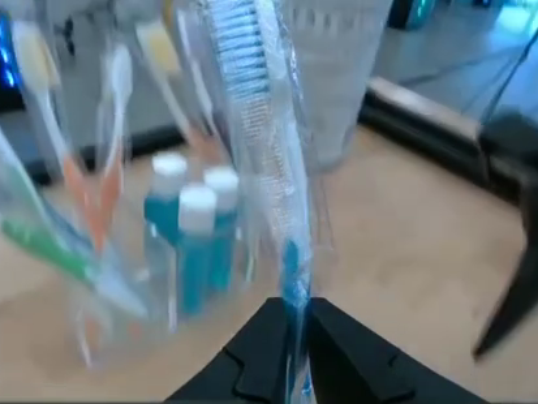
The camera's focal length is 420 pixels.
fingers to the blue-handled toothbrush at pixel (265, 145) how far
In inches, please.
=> 1.8 inches from the fingertips.
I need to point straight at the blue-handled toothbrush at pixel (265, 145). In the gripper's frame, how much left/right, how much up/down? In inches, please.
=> The gripper should go 0.3 inches to the left and 1.6 inches up.
